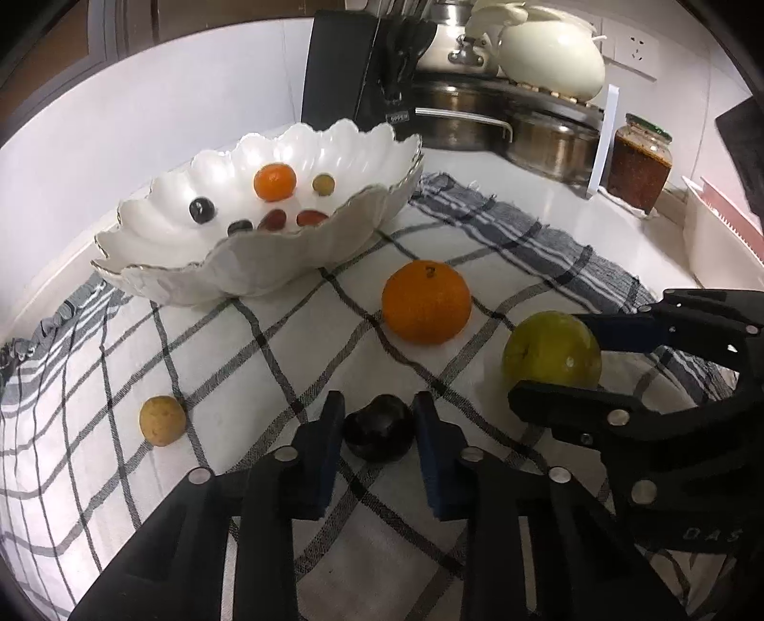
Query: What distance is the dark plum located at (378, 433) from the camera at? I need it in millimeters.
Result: about 105 mm
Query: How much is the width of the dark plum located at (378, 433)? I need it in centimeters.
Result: about 3.0 cm
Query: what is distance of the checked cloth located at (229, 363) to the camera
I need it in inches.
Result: about 6.0 in
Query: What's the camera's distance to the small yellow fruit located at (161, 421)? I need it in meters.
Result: about 0.111 m
